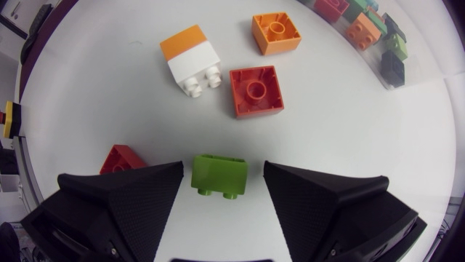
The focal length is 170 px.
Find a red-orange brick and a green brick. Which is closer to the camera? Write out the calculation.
Red-orange brick: at (256, 92), depth: about 11.6 cm
Green brick: at (217, 180), depth: about 9.0 cm
Compare the depths: 9.0 < 11.6
Closer: green brick
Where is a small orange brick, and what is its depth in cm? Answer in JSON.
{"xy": [276, 33], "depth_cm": 11.3}
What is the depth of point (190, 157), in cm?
12.3
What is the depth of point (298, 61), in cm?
13.0
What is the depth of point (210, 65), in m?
0.100
